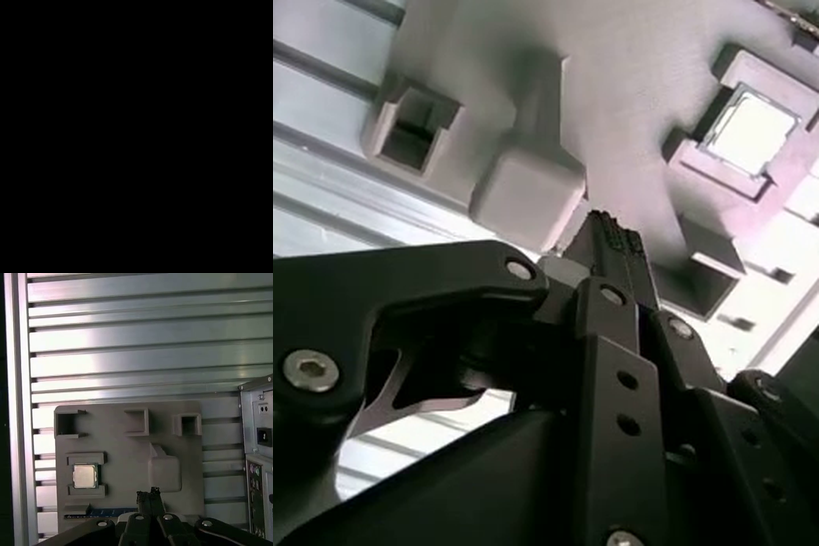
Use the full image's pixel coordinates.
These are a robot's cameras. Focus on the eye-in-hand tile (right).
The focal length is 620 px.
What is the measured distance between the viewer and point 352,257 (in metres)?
0.098

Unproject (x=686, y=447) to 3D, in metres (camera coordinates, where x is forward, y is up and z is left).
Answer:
(0.099, -0.028, -0.023)

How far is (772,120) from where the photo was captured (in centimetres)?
30.4

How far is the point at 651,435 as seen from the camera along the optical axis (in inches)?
3.36

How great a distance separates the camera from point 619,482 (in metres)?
0.074

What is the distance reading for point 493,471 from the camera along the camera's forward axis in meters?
0.076

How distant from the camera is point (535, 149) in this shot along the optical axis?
18.5 centimetres

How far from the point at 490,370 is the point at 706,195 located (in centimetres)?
25.6

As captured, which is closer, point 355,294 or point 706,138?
point 355,294

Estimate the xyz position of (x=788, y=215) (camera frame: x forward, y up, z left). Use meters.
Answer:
(0.353, 0.033, -0.139)

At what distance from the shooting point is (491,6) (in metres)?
0.293

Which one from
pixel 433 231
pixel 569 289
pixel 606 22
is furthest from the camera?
pixel 433 231

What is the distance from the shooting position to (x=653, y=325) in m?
0.126

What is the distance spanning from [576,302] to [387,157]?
0.195 m

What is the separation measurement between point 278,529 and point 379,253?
4.7 cm

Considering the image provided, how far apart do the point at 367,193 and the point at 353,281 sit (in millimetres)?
269

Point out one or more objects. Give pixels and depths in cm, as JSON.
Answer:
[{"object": "cpu", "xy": [749, 130], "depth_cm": 30.7}]
